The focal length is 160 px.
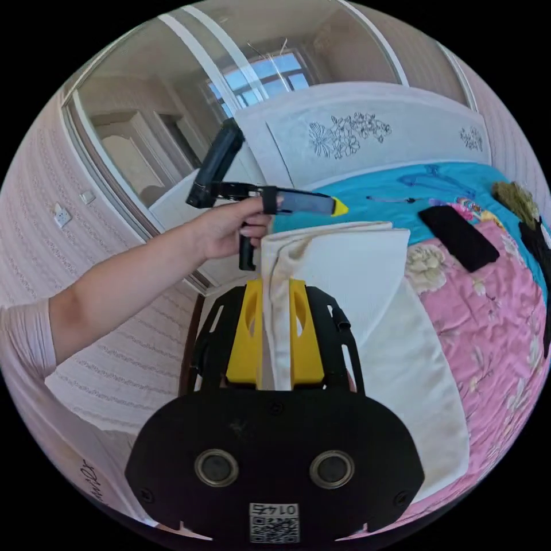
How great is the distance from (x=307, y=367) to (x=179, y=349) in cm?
137.5

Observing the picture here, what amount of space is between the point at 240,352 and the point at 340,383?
4.5 centimetres

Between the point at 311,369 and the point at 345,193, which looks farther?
the point at 345,193

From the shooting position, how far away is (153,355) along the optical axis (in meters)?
0.840

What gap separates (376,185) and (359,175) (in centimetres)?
11.3

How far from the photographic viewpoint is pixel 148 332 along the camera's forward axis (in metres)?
0.863

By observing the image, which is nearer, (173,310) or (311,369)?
(311,369)

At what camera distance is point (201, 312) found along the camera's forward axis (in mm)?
1461

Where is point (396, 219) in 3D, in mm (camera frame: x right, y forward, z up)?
(399, 420, 205)

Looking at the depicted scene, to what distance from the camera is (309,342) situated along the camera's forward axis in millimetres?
73

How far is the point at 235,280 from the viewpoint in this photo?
4.815 ft

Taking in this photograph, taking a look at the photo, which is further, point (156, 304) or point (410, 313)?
point (156, 304)

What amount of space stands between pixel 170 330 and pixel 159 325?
107 mm

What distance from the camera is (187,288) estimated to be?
134.0cm

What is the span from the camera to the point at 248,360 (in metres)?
0.066

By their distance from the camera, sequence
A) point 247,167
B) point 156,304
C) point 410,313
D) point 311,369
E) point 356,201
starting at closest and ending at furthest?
point 311,369 < point 410,313 < point 356,201 < point 247,167 < point 156,304

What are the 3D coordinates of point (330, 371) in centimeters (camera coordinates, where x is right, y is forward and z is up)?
(2.3, 6.0, -3.8)

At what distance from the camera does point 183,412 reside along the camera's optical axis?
39 mm

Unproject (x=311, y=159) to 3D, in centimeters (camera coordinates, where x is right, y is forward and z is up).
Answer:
(16.7, 60.2, 55.9)

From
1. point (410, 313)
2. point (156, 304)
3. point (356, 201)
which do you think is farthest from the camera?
point (156, 304)

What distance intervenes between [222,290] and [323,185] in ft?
4.034

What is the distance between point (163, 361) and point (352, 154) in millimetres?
1668

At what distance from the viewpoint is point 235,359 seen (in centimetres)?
6.6
